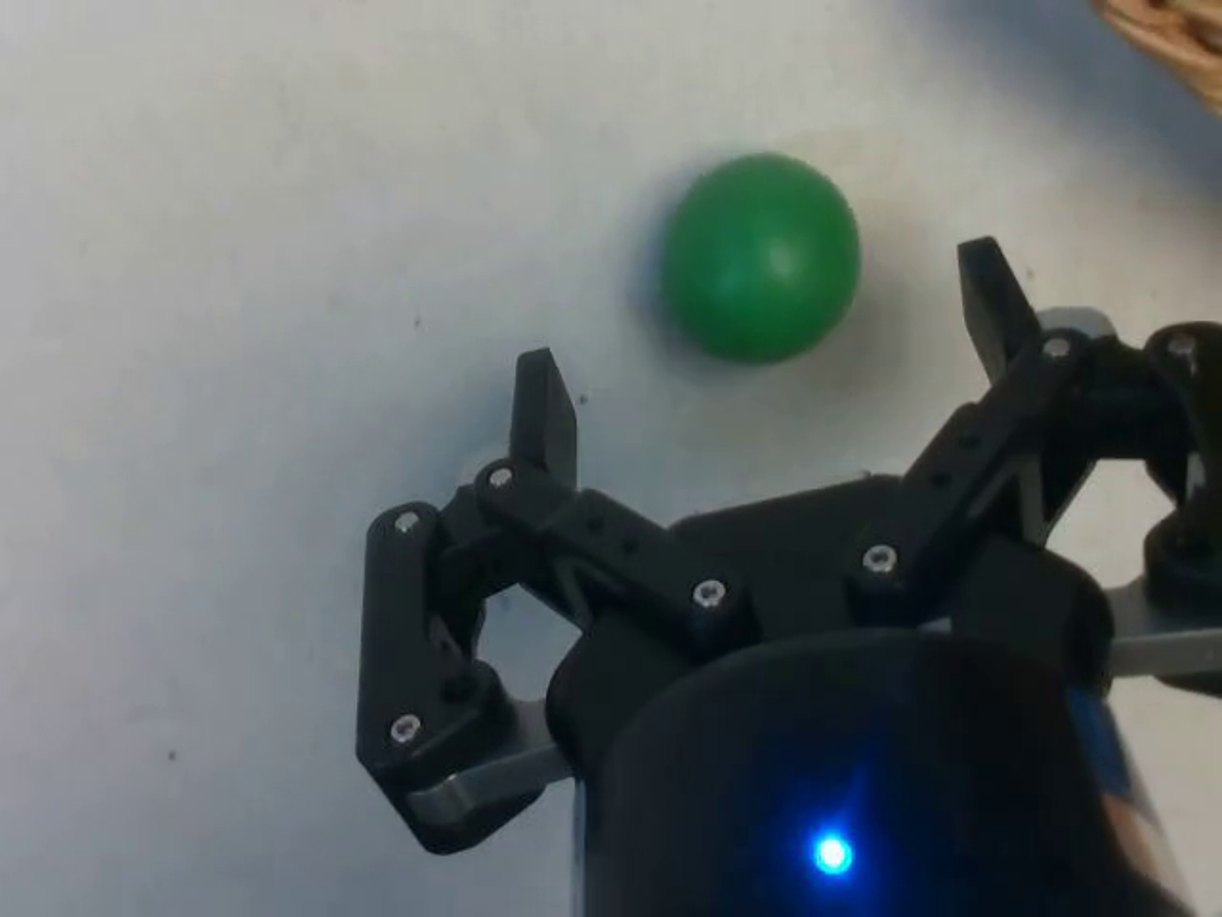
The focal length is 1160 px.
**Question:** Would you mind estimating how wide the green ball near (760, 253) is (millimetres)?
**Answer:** 41

